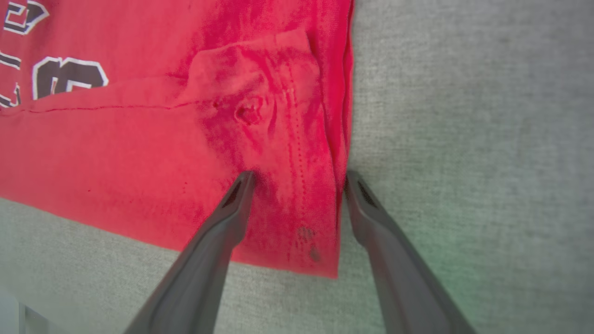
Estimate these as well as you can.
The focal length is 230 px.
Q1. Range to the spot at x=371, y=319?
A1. 9.7 cm

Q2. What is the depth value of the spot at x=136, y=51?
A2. 12.5 cm

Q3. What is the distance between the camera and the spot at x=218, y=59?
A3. 10.3 cm

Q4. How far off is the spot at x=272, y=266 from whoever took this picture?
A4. 10.8 cm

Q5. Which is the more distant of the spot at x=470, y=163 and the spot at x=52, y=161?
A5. the spot at x=52, y=161

